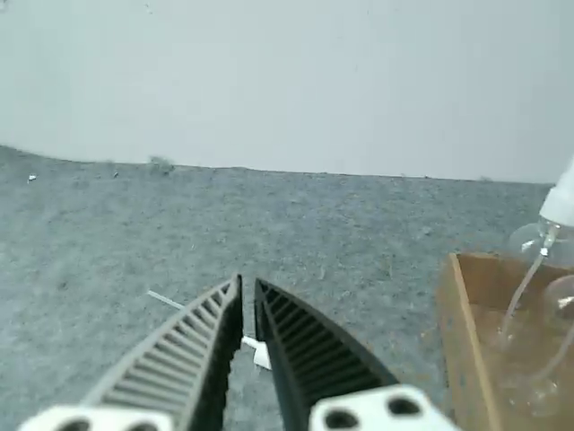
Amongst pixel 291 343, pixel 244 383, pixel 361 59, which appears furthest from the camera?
pixel 361 59

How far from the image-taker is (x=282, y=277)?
318 mm

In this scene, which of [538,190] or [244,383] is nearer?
[244,383]

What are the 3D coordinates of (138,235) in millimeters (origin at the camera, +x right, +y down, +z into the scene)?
(-130, 13, 355)

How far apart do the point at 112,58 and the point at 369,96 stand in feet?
0.905

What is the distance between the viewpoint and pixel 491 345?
276 millimetres

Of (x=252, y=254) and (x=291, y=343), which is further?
(x=252, y=254)

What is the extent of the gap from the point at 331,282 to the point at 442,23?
0.265 meters

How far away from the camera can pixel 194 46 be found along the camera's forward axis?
1.368 ft

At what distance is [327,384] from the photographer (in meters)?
0.086

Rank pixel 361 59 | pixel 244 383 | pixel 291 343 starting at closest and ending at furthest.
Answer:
pixel 291 343 → pixel 244 383 → pixel 361 59

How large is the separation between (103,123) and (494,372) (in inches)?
18.25

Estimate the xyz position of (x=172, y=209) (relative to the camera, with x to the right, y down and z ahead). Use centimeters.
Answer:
(-10.8, -1.0, 38.5)

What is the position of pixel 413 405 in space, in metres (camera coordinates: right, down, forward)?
(0.023, 0.034, 0.075)

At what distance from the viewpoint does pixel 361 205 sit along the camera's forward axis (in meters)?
0.392

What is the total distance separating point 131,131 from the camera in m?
0.479

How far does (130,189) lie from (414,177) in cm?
31.2

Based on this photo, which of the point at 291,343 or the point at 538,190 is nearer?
the point at 291,343

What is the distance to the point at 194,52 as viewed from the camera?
0.420 meters

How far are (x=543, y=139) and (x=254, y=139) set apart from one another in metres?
0.312

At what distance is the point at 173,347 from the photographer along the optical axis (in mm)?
93

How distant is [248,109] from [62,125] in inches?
9.20

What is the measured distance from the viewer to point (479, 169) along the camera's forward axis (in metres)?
0.455
